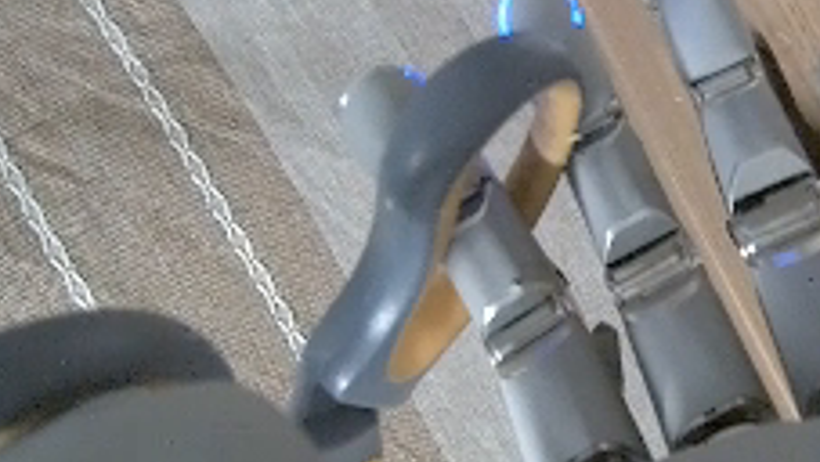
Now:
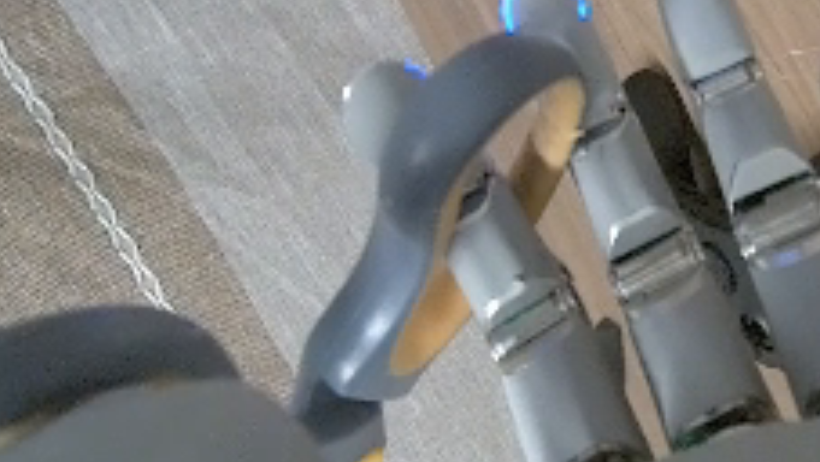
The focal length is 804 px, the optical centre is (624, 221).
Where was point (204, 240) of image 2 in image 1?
[291, 200]
